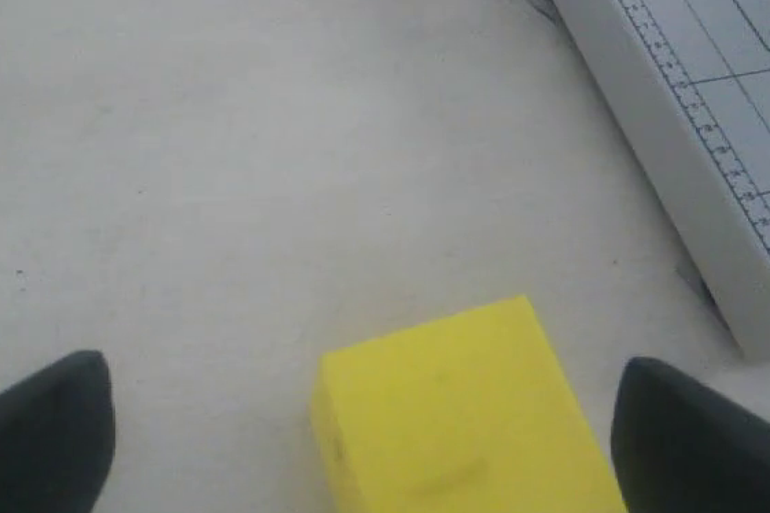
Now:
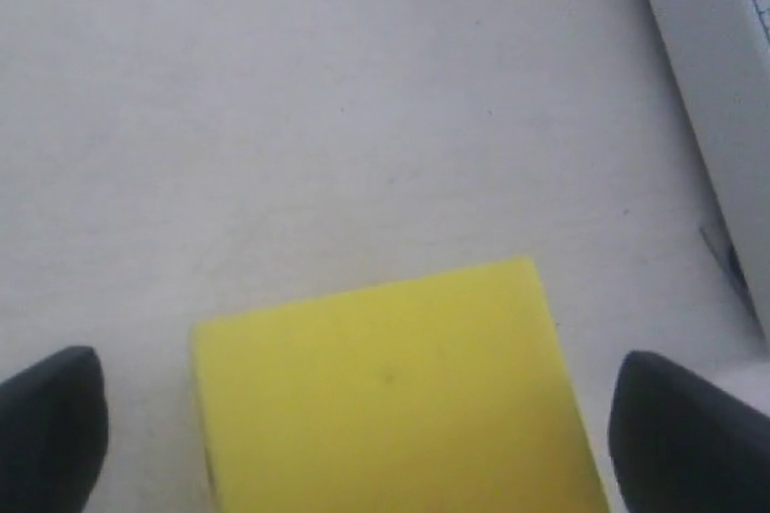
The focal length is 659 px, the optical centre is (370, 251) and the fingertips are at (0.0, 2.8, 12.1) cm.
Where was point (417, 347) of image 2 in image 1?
[456, 358]
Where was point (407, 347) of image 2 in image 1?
[449, 358]
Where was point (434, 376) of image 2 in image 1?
[469, 375]
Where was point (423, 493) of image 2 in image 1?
[472, 444]
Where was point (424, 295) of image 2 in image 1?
[457, 326]
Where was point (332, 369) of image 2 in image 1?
[405, 375]
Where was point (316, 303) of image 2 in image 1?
[390, 336]
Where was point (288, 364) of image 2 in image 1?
[379, 374]
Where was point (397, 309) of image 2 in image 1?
[440, 335]
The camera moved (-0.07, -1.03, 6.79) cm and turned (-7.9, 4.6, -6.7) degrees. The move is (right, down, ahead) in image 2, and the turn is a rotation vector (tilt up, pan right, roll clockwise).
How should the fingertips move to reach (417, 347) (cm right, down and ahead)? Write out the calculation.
Same point in image 1: (456, 358)
Lens distortion: small
Corrected for the turn = (456, 358) rotated by (7.9, -4.6, 6.7) degrees = (394, 272)
Disparity in y = 272 - 347 = -75 px
Pixels from centre = 272 - 251 = 21 px
Depth = (focal length * move down - pixels from centre * move ahead) / disparity = (659 * (-1.03) - 21 * 6.79) / (-75) = (-678.77 - 142.59) / (-75) = -821.36 / (-75) = 11.0 cm
Right of the camera = (x - centre x) * depth / focal length = (417 - 370) * 11.0 / 659 = 0.8 cm
Down from the camera = (y - centre y) * depth / focal length = (347 - 251) * 11.0 / 659 = 1.6 cm
From the fingertips = (right, down, depth) - fingertips = (0.8, 1.6, 11.0) - (0.0, 2.8, 12.1) = (0.8, -1.2, -1.1) cm
Between the fingers? maybe
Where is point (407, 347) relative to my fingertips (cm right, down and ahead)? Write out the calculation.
Same point in image 1: (449, 358)
Lens distortion: small
Corrected for the turn = (449, 358) rotated by (7.9, -4.6, 6.7) degrees = (388, 271)
Disparity in y = 271 - 347 = -76 px
Pixels from centre = 271 - 251 = 20 px
Depth = (focal length * move down - pixels from centre * move ahead) / disparity = (659 * (-1.03) - 20 * 6.79) / (-76) = (-678.77 - 135.8) / (-76) = -814.57 / (-76) = 10.7 cm
Right of the camera = (x - centre x) * depth / focal length = (407 - 370) * 10.7 / 659 = 0.6 cm
Down from the camera = (y - centre y) * depth / focal length = (347 - 251) * 10.7 / 659 = 1.6 cm
From the fingertips = (right, down, depth) - fingertips = (0.6, 1.6, 10.7) - (0.0, 2.8, 12.1) = (0.6, -1.2, -1.4) cm
Between the fingers? maybe
